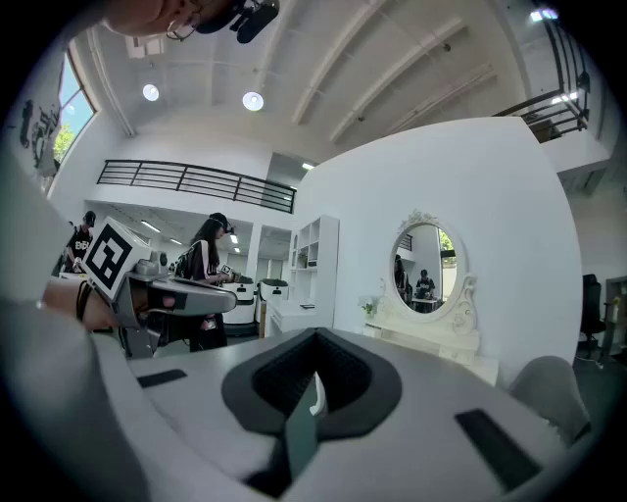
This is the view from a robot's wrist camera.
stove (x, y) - can't see any stove
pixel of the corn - not in this picture
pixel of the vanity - (431, 332)
